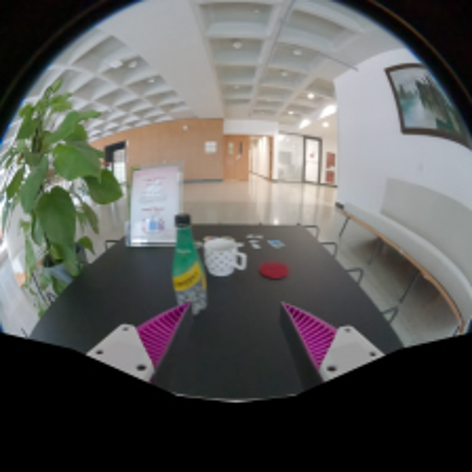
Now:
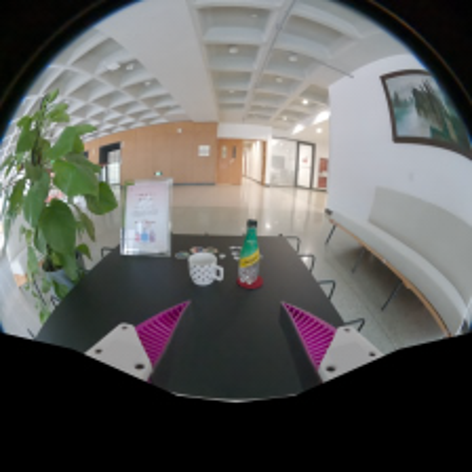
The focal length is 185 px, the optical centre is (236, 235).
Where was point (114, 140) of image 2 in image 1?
[119, 139]
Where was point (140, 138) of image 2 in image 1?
[145, 136]
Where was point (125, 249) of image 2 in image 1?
[131, 240]
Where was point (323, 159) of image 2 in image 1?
[330, 153]
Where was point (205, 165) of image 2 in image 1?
[212, 162]
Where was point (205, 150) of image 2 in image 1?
[211, 147]
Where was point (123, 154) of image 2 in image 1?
[128, 153]
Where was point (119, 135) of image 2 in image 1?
[123, 134]
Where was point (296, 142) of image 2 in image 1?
[302, 137]
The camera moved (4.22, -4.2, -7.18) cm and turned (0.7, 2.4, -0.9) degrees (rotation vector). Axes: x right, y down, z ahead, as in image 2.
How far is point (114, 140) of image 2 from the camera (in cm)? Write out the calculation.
In image 1: (119, 139)
Lens distortion: too large to triangulate
Depth: about 627.7 cm
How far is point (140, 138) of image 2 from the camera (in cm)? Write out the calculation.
In image 1: (145, 136)
Lens distortion: too large to triangulate
Depth: about 644.0 cm
